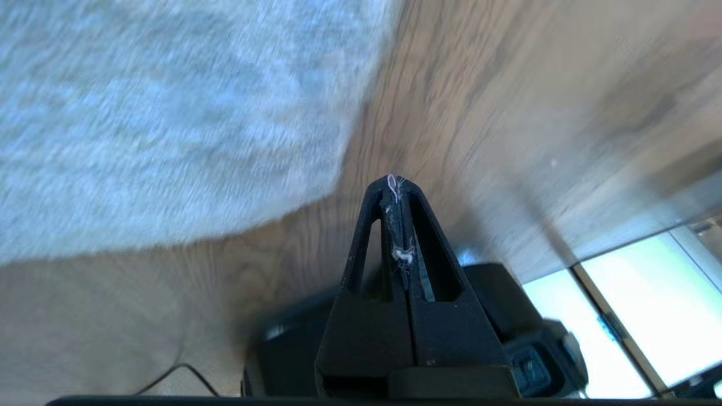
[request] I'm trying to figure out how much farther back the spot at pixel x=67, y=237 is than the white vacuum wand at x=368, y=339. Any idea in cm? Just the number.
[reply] Can't see any white vacuum wand
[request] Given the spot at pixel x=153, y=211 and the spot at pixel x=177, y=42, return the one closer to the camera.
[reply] spot at pixel x=177, y=42
